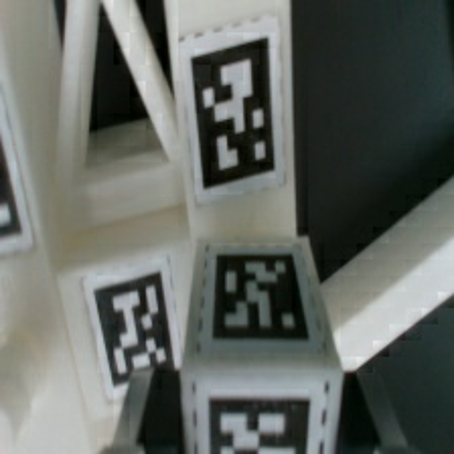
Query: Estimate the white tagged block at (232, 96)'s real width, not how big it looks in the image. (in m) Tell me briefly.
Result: Close to 0.032 m.
